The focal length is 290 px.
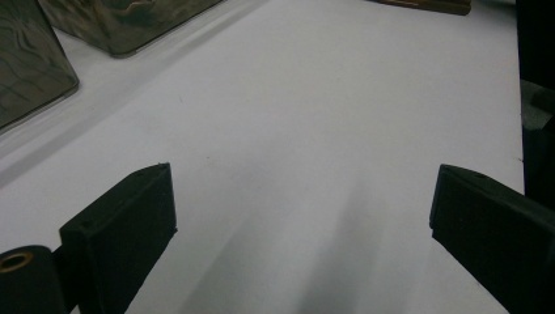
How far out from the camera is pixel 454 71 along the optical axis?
9.39 inches

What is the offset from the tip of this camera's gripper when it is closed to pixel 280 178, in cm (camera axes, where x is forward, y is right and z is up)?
(4.0, -0.8, -0.4)

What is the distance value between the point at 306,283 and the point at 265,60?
16.2cm

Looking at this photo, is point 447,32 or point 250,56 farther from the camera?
point 447,32

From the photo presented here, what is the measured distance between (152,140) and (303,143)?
87mm

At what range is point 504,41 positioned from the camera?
28.0 centimetres

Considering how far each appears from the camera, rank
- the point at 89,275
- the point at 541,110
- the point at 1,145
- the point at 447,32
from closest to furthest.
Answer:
the point at 89,275
the point at 1,145
the point at 447,32
the point at 541,110

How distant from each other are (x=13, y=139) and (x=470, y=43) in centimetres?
36.1

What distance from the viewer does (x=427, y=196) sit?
0.514 ft

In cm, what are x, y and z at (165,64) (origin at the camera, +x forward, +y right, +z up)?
(20.2, -8.0, 6.6)

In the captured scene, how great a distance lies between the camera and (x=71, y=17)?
19.3 cm

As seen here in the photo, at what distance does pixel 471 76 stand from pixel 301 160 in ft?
0.588

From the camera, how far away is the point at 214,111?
0.587ft

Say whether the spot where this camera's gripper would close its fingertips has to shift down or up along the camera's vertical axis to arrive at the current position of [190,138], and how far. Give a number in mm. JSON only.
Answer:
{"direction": "up", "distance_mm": 19}

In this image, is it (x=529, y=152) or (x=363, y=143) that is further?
(x=529, y=152)

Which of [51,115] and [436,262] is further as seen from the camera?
[51,115]

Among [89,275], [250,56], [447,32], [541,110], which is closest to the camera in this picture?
[89,275]

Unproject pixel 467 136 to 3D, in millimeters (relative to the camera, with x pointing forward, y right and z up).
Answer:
(190, 128, 14)

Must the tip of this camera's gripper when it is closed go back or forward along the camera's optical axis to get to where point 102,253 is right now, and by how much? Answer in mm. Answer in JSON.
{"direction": "back", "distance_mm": 55}

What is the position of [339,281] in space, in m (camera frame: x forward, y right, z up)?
(0.124, 0.027, -0.055)

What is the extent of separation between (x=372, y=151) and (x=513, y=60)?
7.78 inches

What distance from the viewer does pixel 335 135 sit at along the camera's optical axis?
17.8 centimetres

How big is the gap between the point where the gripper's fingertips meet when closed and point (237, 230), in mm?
44

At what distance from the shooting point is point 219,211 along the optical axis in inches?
5.45

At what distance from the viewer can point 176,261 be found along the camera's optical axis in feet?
0.400

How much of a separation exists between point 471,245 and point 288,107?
135 mm

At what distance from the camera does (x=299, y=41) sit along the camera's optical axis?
0.241m
